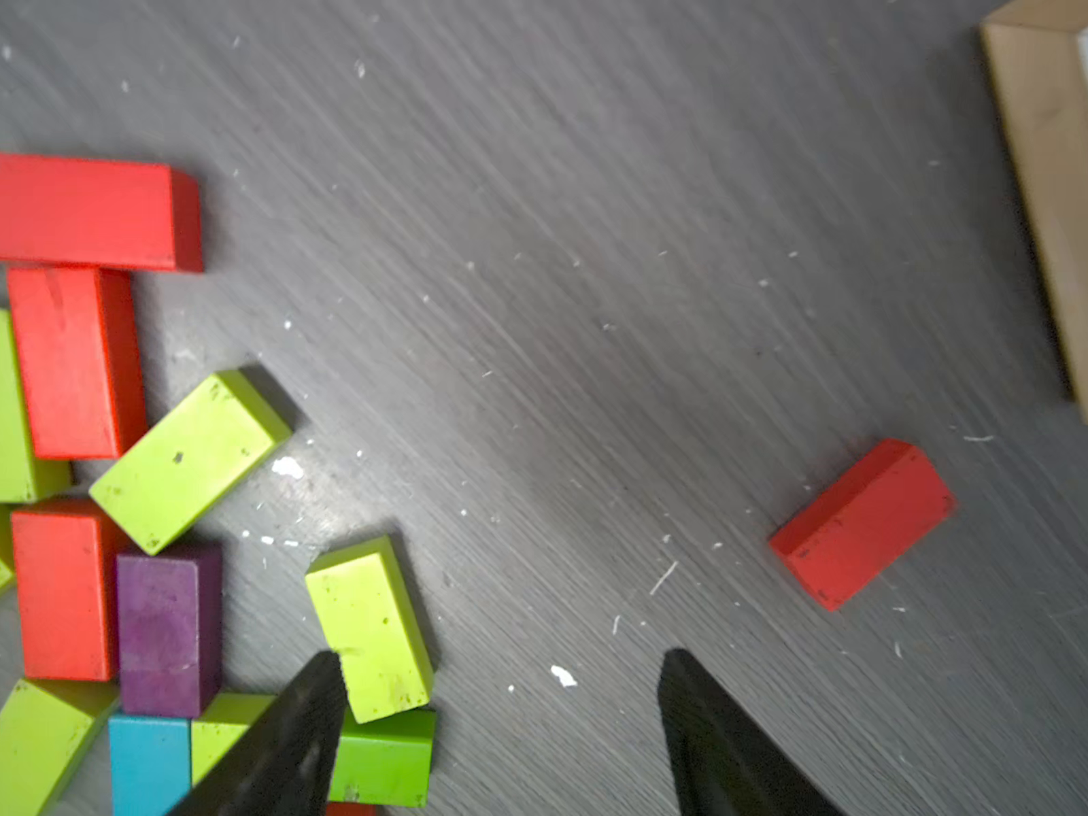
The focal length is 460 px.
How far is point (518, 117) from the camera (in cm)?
16.0
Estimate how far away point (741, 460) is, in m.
0.179
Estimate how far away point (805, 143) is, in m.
0.165
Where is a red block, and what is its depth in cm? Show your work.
Pixel: (889, 500)
Edge pixels: (797, 577), (931, 465)
Apparent size = √((931 - 797)² + (577 - 465)²) = 175 px
True size ≈ 6.2 cm
Depth = focal length · true size / apparent size = 460 · 6.2 / 175 = 16.3 cm
